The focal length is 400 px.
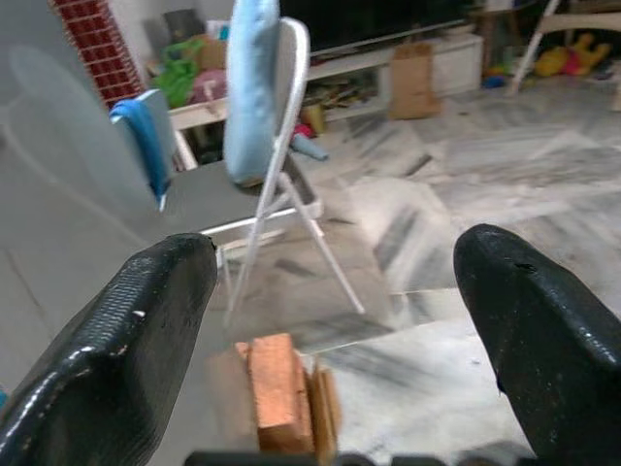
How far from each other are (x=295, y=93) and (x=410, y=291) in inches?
26.93

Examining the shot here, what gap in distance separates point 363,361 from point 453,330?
24.8 cm

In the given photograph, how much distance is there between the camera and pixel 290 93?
745 millimetres

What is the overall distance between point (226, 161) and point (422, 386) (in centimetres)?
71.2

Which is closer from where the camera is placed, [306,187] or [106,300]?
[106,300]

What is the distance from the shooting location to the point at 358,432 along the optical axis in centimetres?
87.2

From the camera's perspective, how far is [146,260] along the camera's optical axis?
0.244 feet

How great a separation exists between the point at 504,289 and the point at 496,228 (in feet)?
0.07

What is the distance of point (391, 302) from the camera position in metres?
1.14

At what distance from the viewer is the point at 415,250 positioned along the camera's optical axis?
1.29 m

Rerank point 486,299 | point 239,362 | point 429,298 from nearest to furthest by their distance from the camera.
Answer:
1. point 486,299
2. point 239,362
3. point 429,298

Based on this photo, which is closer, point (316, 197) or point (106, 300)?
point (106, 300)

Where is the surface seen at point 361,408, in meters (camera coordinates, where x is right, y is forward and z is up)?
(0.113, 0.912, -0.406)

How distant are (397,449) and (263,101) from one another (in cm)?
79.3

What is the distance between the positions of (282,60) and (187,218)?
1.342 ft

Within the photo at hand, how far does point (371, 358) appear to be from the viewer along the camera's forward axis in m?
1.00

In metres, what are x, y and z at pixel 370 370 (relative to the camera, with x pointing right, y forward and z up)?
(0.143, 0.982, -0.343)

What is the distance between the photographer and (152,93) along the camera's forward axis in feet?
3.56

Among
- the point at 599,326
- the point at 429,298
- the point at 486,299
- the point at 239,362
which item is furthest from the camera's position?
the point at 429,298

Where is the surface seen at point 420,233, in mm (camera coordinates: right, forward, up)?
(369, 1353, -5)

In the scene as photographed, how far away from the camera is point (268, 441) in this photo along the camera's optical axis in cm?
75.9

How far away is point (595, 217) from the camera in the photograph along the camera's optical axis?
49.30 inches

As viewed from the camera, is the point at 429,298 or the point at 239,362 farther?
the point at 429,298
